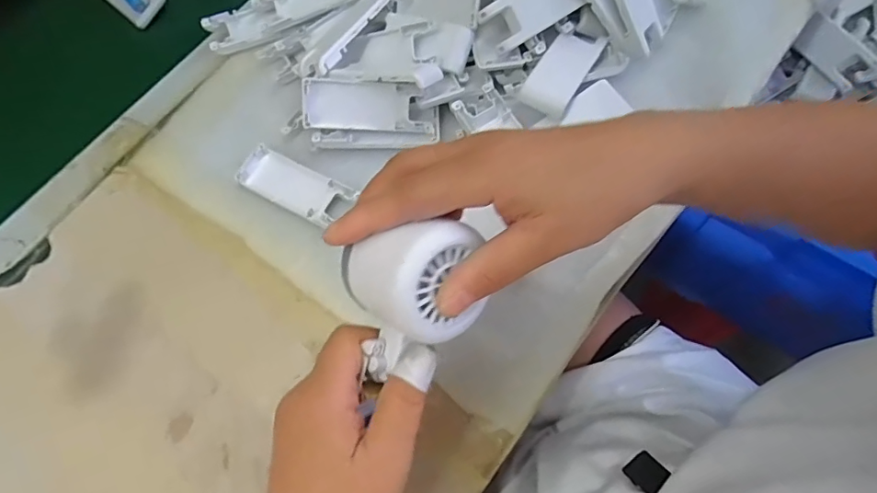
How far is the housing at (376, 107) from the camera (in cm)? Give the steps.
Endpoints: (302, 109), (433, 114)
Actual span ≈ 10.7 cm
Span in the image = √((433 − 302)² + (114 − 109)²) = 131 px
Focal length ≈ 510 px
Depth = focal length × actual span / span in the image = 510 × 10.7 / 131 = 41.7 cm
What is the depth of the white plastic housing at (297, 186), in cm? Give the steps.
Endpoints: (250, 153), (351, 204)
Actual span ≈ 9.3 cm
Span in the image = √((351 − 250)² + (204 − 153)²) = 113 px
Depth = focal length × actual span / span in the image = 510 × 9.3 / 113 = 42.0 cm
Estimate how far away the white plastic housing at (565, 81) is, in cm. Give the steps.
Endpoints: (601, 38), (551, 118)
Actual span ≈ 7.7 cm
Span in the image = √((601 − 551)² + (118 − 38)²) = 94 px
Depth = focal length × actual span / span in the image = 510 × 7.7 / 94 = 41.8 cm
